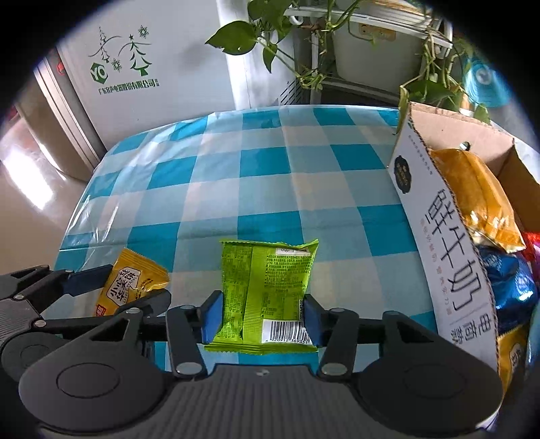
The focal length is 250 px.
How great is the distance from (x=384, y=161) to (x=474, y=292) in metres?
0.204

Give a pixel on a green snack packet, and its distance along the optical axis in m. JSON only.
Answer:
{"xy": [270, 267], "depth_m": 0.145}

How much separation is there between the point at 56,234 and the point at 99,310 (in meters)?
0.757

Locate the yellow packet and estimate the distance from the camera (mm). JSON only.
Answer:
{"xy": [132, 287], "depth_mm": 177}

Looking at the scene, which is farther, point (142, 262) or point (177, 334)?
point (142, 262)

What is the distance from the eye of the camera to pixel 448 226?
14.1 cm

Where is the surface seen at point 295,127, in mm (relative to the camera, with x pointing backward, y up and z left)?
(-330, 146, -46)

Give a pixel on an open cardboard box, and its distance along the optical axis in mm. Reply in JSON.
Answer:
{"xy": [439, 216], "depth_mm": 153}

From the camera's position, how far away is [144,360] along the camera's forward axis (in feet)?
0.178

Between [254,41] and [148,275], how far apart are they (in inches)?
10.35

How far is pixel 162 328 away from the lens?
0.081 meters

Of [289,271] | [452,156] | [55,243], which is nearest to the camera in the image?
[289,271]

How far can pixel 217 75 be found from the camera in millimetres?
322

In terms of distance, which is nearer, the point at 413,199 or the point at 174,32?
the point at 413,199

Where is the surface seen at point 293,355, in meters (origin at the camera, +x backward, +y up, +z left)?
(-0.145, -0.079, -0.020)

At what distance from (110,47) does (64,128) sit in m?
0.354

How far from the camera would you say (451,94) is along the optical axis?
9.14 inches

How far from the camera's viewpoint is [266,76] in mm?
407

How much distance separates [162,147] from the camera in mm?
331

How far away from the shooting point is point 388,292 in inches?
6.96
